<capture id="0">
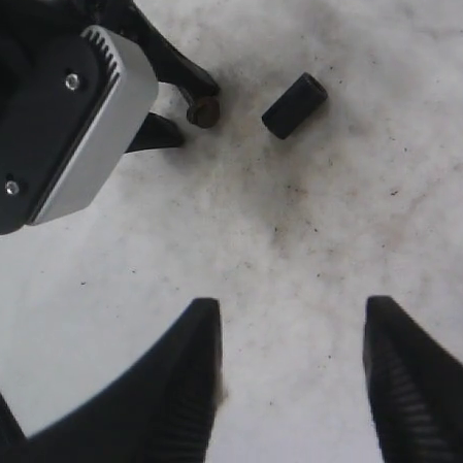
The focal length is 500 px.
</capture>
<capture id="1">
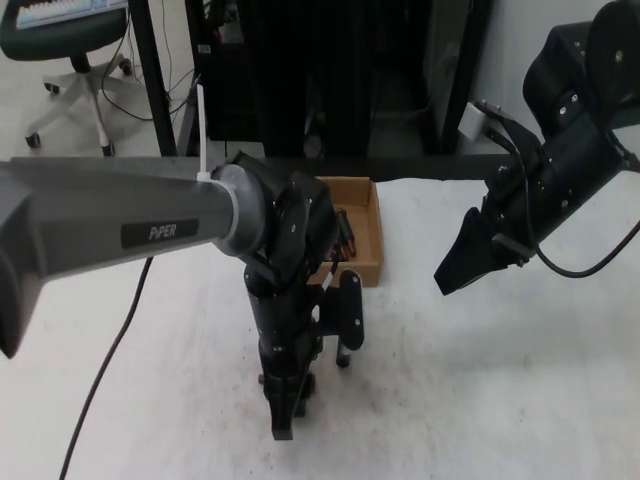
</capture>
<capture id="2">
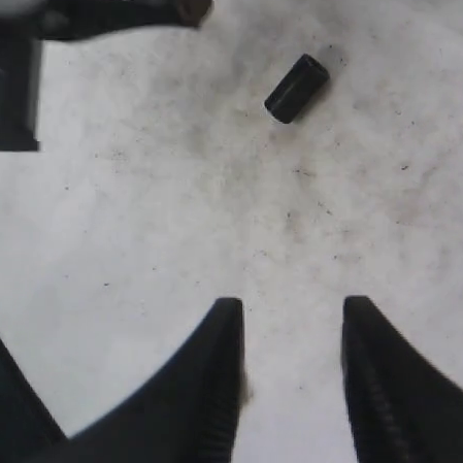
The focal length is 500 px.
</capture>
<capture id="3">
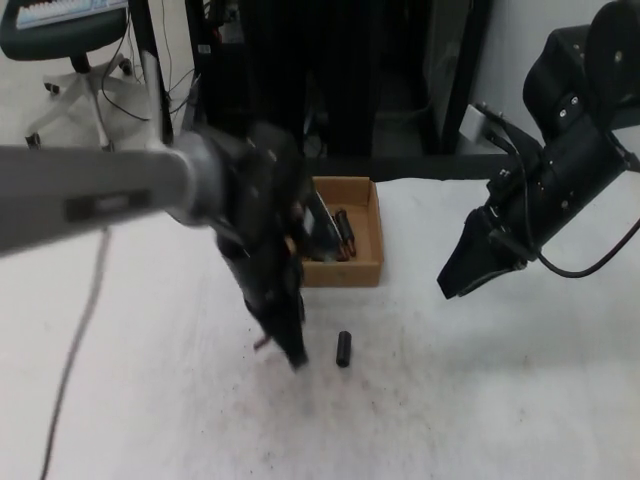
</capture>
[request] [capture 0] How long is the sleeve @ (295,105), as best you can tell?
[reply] 1.4 inches
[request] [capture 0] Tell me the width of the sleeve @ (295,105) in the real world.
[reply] 0.7 inches
